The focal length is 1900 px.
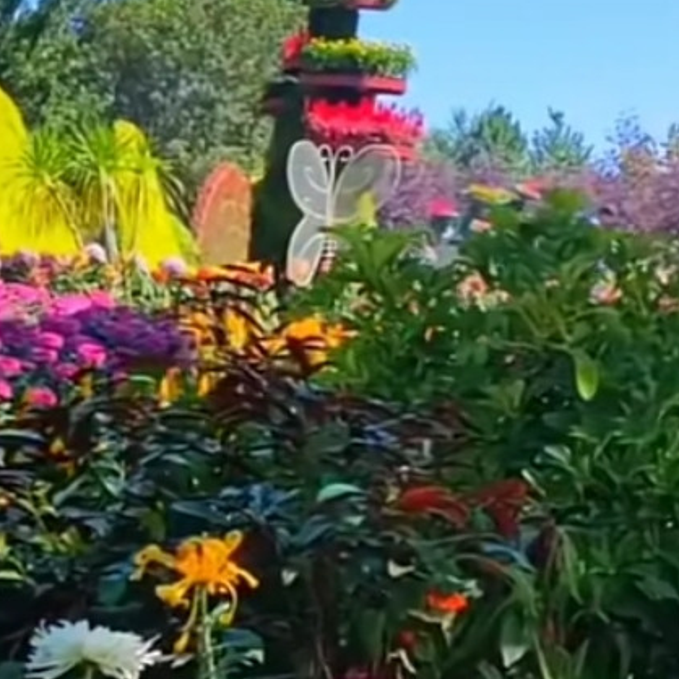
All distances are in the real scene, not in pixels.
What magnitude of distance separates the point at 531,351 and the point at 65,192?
1231cm

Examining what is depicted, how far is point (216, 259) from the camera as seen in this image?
15717 mm

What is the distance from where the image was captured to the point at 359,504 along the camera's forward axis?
206 centimetres

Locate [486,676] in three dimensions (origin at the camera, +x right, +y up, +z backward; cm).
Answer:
(17, -38, -217)

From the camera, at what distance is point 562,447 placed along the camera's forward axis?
2.40 meters

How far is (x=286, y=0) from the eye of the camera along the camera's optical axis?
3610 cm

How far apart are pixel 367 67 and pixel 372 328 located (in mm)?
13237

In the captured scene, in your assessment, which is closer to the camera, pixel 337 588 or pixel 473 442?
pixel 337 588

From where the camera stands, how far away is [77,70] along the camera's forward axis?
102 ft

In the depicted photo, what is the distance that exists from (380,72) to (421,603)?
14.0 metres

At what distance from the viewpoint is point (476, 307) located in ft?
8.64

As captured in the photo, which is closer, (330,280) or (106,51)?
(330,280)

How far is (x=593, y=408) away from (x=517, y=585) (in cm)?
43

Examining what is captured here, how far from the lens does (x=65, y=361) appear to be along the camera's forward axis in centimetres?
457

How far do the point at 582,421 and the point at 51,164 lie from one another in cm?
1226

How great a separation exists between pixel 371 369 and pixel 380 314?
8 cm

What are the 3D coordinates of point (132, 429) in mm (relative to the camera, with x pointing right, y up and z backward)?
(-269, -117, -2469)

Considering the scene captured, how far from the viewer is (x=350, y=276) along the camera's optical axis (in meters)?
2.75

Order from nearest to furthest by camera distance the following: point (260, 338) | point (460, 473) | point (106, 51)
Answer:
point (460, 473)
point (260, 338)
point (106, 51)

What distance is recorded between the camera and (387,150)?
595 inches

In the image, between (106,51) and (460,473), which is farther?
(106,51)

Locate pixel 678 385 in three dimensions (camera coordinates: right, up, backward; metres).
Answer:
(0.42, -0.06, -2.38)

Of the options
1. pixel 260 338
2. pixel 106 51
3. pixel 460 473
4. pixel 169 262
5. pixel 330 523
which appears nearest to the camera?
pixel 330 523
